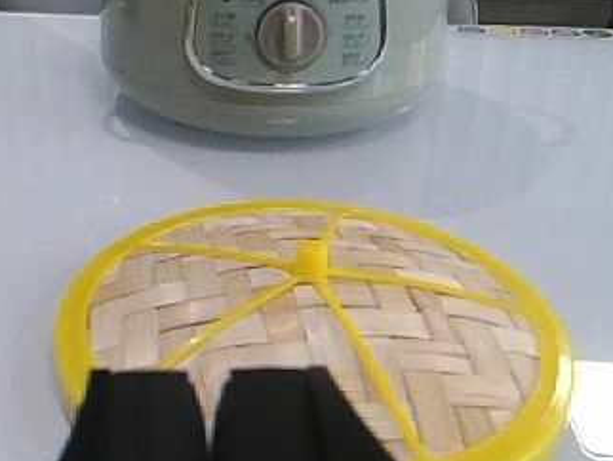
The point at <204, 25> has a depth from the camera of 57 centimetres.
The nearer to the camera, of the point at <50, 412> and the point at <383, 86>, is the point at <50, 412>.
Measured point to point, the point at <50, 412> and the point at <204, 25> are 28 centimetres apart.
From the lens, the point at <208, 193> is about 57 centimetres away.
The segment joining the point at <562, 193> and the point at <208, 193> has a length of 22 centimetres.
